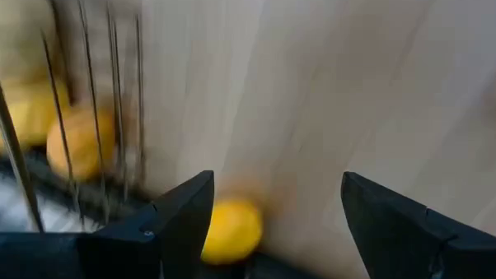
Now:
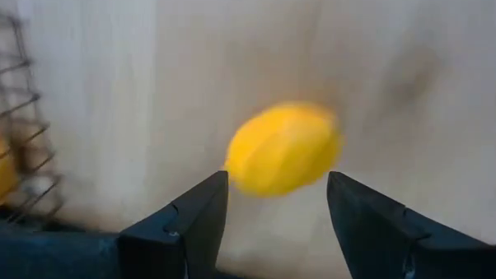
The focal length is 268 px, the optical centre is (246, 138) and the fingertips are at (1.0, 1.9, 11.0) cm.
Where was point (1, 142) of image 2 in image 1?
[105, 119]
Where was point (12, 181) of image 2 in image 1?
[111, 152]
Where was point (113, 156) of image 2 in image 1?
[198, 138]
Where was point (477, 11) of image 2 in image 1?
out of view
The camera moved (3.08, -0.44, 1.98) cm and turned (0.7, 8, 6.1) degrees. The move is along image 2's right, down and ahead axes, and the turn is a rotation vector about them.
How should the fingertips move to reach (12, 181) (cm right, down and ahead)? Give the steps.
Same point in image 1: (111, 152)
Lens distortion: small
Corrected for the turn = (111, 152) rotated by (-0.7, -8, -6.1) degrees = (63, 174)
Shift in x = 63 - 12 = 51 px
Pixels from centre = 63 - 246 = -183 px
Depth = (focal length × move right - pixels from centre × move ahead) / shift = (268 × 3.08 - (-183) × 1.98) / 51 = (825.44 - (-362.34)) / 51 = 1187.78 / 51 = 23.3 cm
Right of the camera ≈ -20.6 cm
Down from the camera ≈ 3.8 cm
Offset = (right, down, depth) - fingertips = (-20.6, 3.8, 23.3) - (1.0, 1.9, 11.0) = (-21.6, 1.9, 12.3) cm
Would closing now pinch that exact spot? no
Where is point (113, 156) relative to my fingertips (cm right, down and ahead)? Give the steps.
Same point in image 1: (198, 138)
Lens distortion: small
Corrected for the turn = (198, 138) rotated by (-0.7, -8, -6.1) degrees = (159, 149)
Shift in x = 159 - 113 = 46 px
Pixels from centre = 159 - 246 = -87 px
Depth = (focal length × move right - pixels from centre × move ahead) / shift = (268 × 3.08 - (-87) × 1.98) / 46 = (825.44 - (-172.26)) / 46 = 997.7 / 46 = 21.7 cm
Right of the camera = (x - centre x) × depth / focal length = (113 - 246) × 21.7 / 268 = -10.8 cm
Down from the camera = (y - centre y) × depth / focal length = (156 - 138) × 21.7 / 268 = 1.5 cm
Offset = (right, down, depth) - fingertips = (-10.8, 1.5, 21.7) - (1.0, 1.9, 11.0) = (-11.8, -0.4, 10.7) cm
Would closing now pinch that exact spot? no
